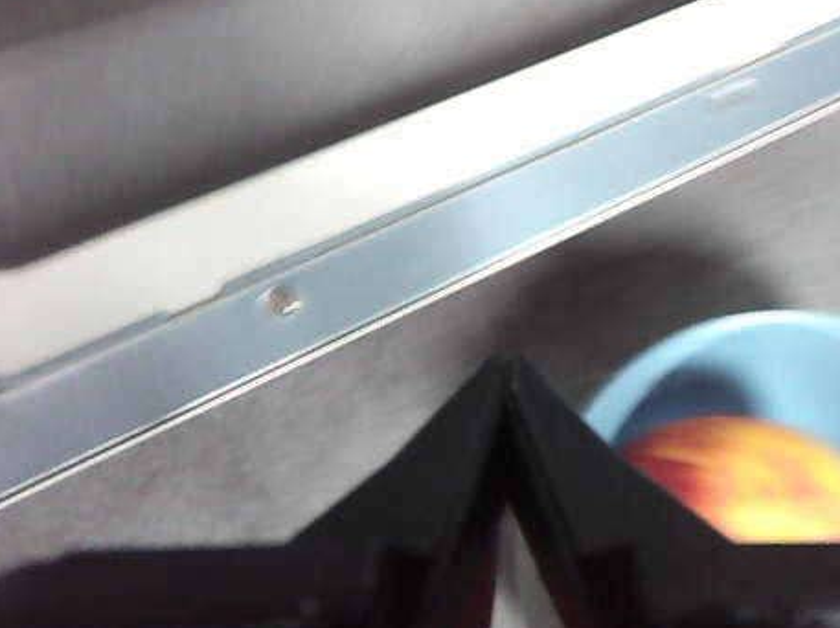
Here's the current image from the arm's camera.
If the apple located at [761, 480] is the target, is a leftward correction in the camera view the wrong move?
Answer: Yes.
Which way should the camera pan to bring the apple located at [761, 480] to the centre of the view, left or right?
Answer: Right.
